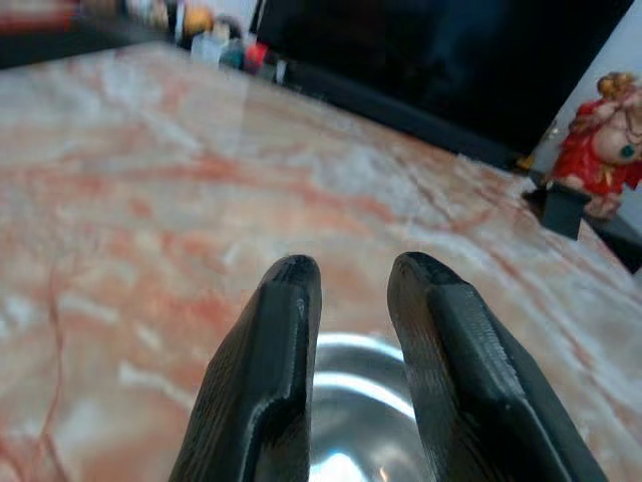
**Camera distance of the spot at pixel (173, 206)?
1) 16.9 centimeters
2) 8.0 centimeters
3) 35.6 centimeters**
3

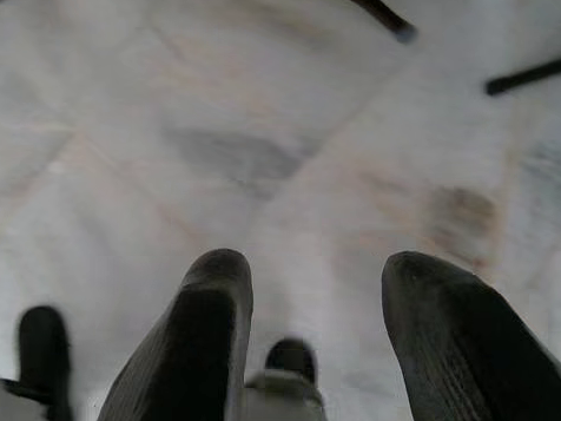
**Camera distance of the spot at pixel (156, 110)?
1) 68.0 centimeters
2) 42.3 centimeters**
1

